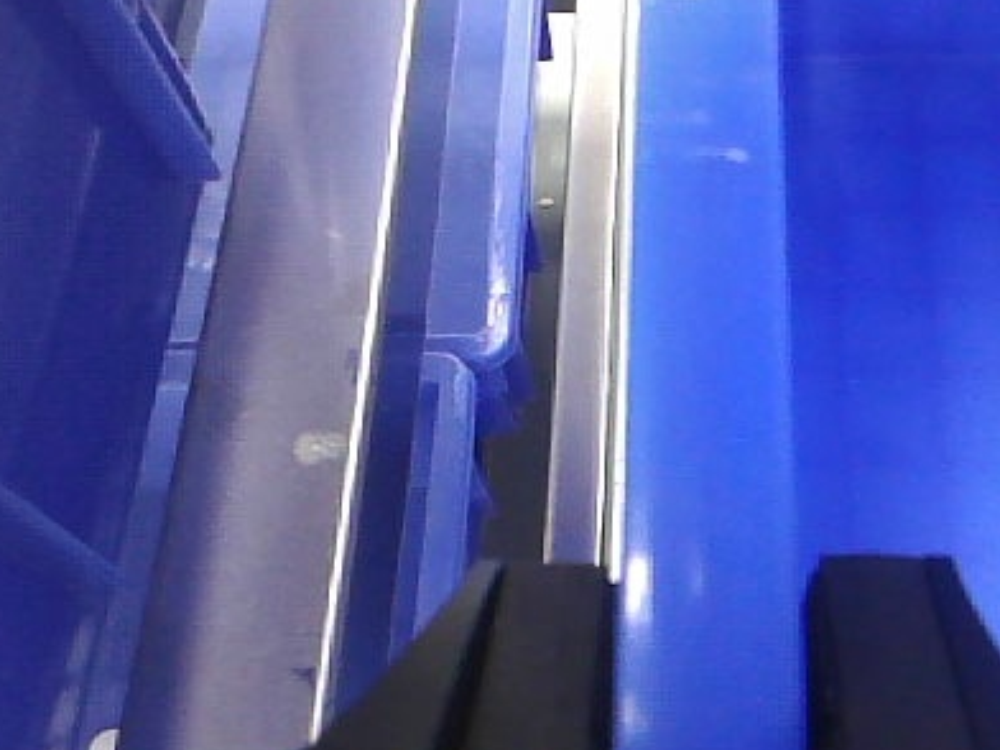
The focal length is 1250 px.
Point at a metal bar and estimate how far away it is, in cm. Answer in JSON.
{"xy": [243, 618], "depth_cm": 23.9}
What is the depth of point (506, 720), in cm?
9.2
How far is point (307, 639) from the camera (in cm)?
23.9
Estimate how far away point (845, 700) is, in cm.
9.0
